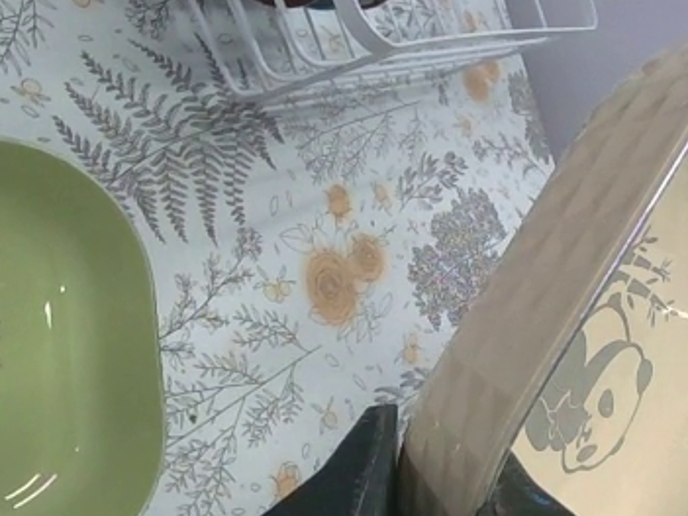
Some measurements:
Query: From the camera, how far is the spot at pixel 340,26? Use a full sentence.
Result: Seen from the camera, the spot at pixel 340,26 lies at a depth of 0.518 meters.
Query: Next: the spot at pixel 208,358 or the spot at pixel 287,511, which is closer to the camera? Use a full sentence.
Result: For the spot at pixel 208,358 versus the spot at pixel 287,511, closer to the camera is the spot at pixel 287,511.
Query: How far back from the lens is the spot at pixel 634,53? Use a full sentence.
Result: The depth at the spot at pixel 634,53 is 0.709 meters.
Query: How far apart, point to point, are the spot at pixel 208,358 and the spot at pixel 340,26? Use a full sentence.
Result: As the crow flies, the spot at pixel 208,358 to the spot at pixel 340,26 is 0.252 meters.
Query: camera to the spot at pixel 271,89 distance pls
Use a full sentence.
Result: The spot at pixel 271,89 lies at roughly 0.409 meters from the camera.
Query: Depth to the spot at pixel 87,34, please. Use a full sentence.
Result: From the lens, the spot at pixel 87,34 is about 0.369 meters away.
